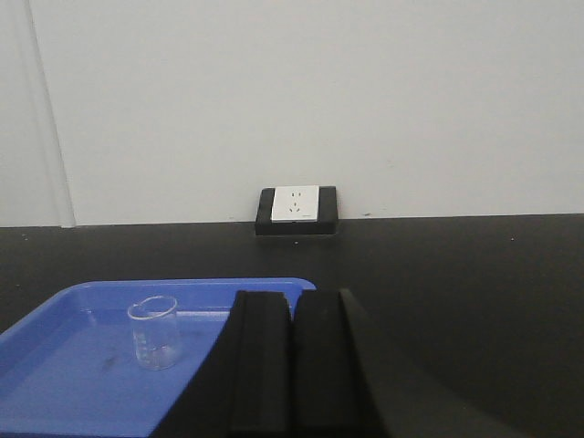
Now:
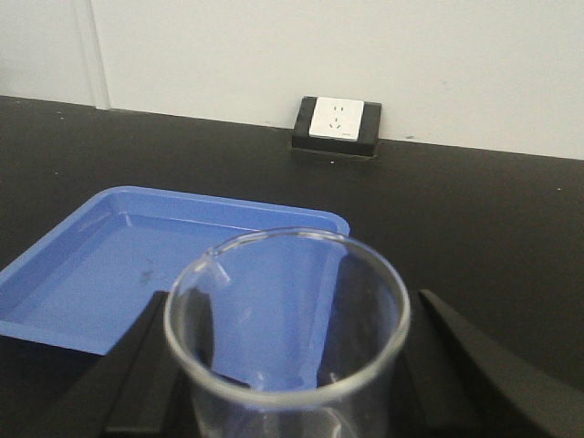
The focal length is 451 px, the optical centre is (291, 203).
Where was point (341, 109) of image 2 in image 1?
[299, 194]
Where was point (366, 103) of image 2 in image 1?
[321, 187]
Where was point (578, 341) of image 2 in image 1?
[555, 360]
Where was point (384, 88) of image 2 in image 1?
[336, 173]
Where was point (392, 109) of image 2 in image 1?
[346, 190]
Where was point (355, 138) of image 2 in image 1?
[315, 218]
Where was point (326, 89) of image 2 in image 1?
[283, 180]
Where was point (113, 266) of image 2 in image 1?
[74, 358]
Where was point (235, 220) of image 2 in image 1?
[202, 299]
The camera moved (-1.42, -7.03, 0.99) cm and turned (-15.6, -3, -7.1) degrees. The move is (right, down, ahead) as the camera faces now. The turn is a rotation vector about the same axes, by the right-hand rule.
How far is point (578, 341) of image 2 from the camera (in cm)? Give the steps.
In image 1: (555, 360)
Lens distortion: small
Corrected for the turn = (555, 360) rotated by (15.6, 3, 7.1) degrees = (556, 265)
Shift in y = 265 - 341 = -76 px
Pixels from centre = 265 - 203 = 62 px
Depth = (focal length * move down - pixels from centre * move ahead) / shift = (451 * (-7.03) - 62 * 0.99) / (-76) = (-3170.53 - 61.38) / (-76) = -3231.91 / (-76) = 42.5 cm
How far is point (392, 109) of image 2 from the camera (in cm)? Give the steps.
In image 1: (346, 190)
Lens distortion: small
Corrected for the turn = (346, 190) rotated by (15.6, 3, 7.1) degrees = (382, 72)
Shift in y = 72 - 109 = -37 px
Pixels from centre = 72 - 203 = -131 px
Depth = (focal length * move down - pixels from centre * move ahead) / shift = (451 * (-7.03) - (-131) * 0.99) / (-37) = (-3170.53 - (-129.69)) / (-37) = -3040.84 / (-37) = 82.2 cm
